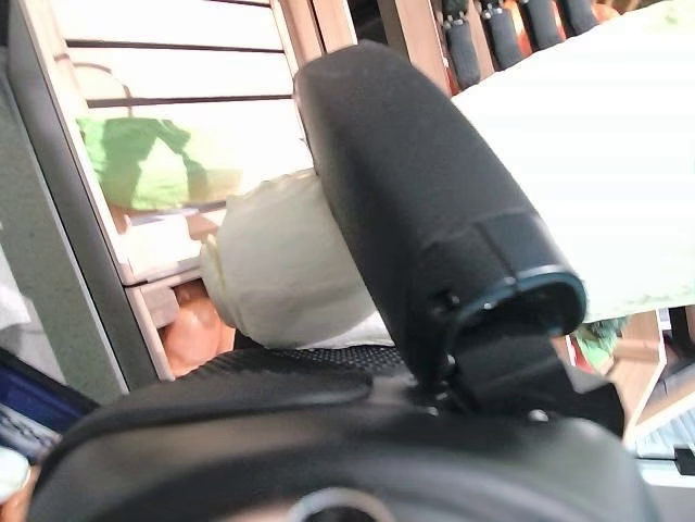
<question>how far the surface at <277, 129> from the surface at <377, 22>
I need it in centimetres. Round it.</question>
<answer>22 cm</answer>
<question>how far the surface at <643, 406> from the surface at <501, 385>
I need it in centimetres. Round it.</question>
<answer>70 cm</answer>
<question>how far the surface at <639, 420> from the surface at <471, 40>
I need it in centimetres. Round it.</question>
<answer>64 cm</answer>
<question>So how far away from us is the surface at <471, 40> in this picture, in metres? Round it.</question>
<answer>0.40 m</answer>
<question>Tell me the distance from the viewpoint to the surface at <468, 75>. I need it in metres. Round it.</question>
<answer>0.41 m</answer>
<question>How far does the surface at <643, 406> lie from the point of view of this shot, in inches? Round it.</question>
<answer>21 in</answer>
